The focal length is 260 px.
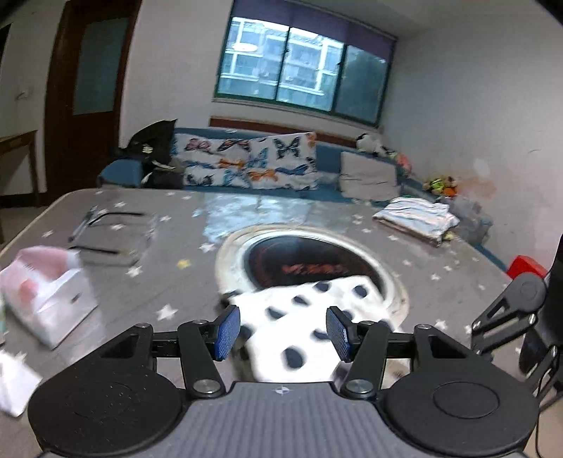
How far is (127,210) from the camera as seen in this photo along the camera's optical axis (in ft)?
1.503

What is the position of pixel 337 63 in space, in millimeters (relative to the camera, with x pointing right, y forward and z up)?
(654, 2486, 2136)

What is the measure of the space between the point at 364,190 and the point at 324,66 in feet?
5.527

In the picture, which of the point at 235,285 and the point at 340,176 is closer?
the point at 235,285

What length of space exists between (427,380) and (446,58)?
118.02 inches

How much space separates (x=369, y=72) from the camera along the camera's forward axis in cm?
257.9

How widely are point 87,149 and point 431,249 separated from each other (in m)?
2.834

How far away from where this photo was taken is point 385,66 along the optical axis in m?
2.550

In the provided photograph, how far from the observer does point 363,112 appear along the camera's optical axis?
2869 mm

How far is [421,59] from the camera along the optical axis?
2050 millimetres

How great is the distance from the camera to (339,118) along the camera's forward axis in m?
2.728

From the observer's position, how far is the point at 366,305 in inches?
11.52

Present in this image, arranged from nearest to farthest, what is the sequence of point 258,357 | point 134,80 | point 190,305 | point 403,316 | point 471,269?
1. point 258,357
2. point 190,305
3. point 403,316
4. point 471,269
5. point 134,80

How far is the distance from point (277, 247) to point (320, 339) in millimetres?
223

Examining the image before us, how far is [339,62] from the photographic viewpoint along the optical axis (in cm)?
248.0

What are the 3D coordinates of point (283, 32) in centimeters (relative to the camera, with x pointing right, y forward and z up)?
(2.3, 218.9, 235.6)

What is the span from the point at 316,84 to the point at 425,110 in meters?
1.268

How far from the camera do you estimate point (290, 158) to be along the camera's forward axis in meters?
1.699

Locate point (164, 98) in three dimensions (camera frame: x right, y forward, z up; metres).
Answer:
(-0.996, 1.807, 1.243)

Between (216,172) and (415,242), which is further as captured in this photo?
(216,172)

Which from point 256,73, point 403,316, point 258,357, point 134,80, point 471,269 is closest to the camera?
point 258,357

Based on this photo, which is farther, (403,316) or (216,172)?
(216,172)

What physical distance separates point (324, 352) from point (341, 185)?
195.2 cm
